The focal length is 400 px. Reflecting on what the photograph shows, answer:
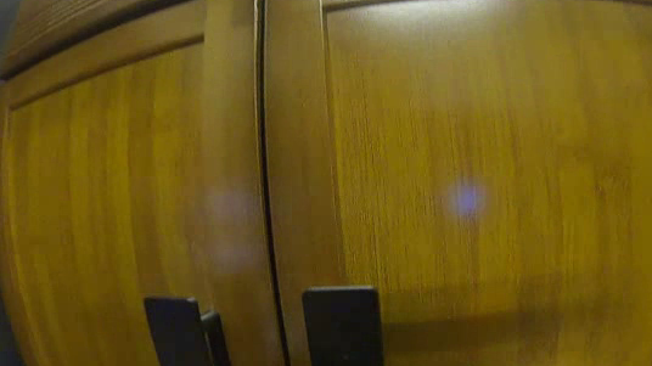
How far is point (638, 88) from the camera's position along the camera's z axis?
5.62 inches

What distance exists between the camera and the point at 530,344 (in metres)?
0.153

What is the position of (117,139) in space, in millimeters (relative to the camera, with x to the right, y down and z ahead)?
(-129, -33, 217)

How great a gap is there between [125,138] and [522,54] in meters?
0.223

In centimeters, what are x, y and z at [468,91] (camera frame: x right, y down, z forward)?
(6.4, -4.9, 16.6)

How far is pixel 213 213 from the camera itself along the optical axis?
199 millimetres

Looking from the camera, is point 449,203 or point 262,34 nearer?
point 449,203

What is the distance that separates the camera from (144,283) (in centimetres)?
20.9

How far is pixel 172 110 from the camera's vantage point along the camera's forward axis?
208 mm

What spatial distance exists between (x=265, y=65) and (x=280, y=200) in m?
0.079

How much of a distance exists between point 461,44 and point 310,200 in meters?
0.111

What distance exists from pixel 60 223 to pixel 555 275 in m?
0.305

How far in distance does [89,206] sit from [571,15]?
305 mm

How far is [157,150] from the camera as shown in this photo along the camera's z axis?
8.22 inches

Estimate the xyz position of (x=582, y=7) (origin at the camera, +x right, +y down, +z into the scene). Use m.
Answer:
(0.126, -0.107, 0.151)

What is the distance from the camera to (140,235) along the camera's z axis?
0.210m

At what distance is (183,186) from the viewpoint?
204mm

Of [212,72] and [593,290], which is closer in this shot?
[593,290]

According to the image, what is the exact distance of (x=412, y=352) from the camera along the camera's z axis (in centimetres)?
16.8

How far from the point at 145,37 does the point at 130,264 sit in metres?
0.159
